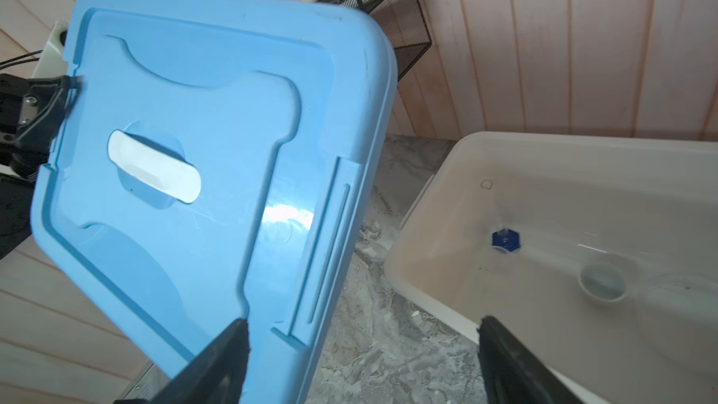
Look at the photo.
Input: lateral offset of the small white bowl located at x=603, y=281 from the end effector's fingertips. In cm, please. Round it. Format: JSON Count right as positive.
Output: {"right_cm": 29}
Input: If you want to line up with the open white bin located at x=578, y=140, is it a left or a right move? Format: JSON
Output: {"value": "right"}
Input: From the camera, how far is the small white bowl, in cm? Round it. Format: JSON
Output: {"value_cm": 32}
